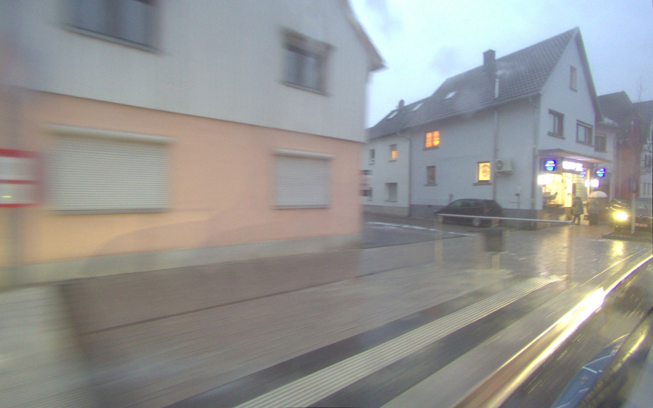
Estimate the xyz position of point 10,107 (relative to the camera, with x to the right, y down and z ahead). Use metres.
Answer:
(-4.41, -1.26, 4.78)

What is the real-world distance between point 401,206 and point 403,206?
0.23 metres

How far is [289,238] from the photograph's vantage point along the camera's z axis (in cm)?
783

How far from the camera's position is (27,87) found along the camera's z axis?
4.86 meters

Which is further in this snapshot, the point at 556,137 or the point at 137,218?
the point at 556,137

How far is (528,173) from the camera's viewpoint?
56.4 ft

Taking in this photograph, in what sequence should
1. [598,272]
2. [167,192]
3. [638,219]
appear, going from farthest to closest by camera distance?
[638,219] > [598,272] > [167,192]

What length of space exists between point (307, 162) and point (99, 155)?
13.8 feet

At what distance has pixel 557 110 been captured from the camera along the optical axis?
17.7 meters

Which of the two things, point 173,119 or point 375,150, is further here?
point 375,150

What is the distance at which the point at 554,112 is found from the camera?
17882mm

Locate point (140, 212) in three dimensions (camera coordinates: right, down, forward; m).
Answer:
(-3.16, 0.20, 5.87)

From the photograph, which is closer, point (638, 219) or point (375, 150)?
point (638, 219)

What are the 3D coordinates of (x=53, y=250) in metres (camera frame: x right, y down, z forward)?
(-4.08, 0.73, 5.12)

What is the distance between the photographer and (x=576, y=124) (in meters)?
19.1

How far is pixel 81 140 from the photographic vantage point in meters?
5.31

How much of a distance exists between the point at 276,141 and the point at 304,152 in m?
0.72

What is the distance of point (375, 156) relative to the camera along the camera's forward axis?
29.2 meters

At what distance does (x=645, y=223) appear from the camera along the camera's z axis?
1461 centimetres

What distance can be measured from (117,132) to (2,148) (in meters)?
1.44

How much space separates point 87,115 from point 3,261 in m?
2.32

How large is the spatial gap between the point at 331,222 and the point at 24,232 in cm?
596

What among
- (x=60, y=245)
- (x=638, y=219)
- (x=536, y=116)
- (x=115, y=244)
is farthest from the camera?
(x=536, y=116)
